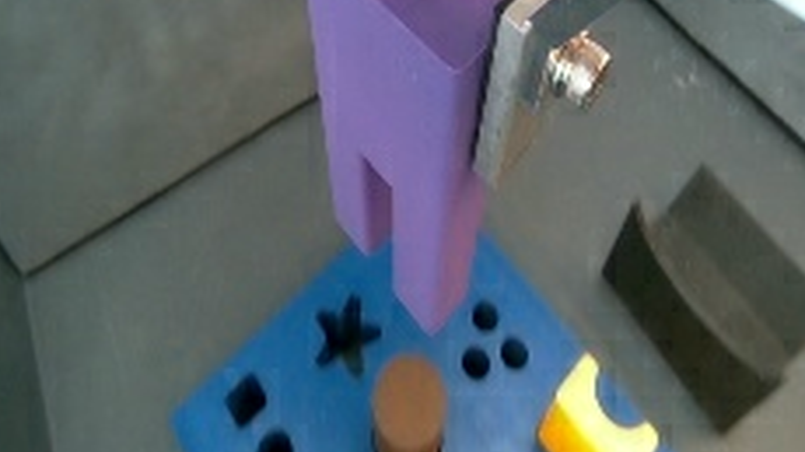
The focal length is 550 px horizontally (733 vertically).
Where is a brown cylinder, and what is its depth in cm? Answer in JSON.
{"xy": [407, 394], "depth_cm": 30.2}
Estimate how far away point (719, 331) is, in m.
0.360
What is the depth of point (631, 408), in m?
0.346
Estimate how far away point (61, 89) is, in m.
0.446
